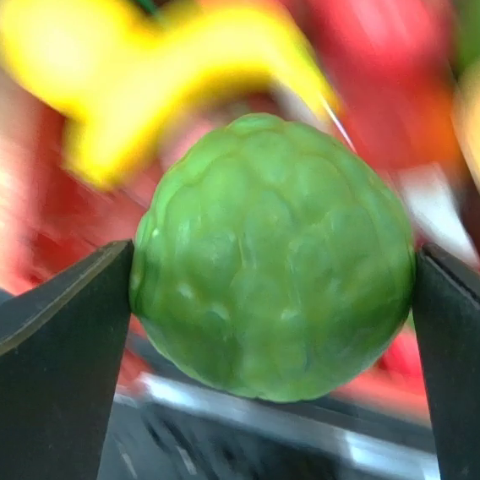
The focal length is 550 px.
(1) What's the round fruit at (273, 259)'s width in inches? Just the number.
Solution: 2.6
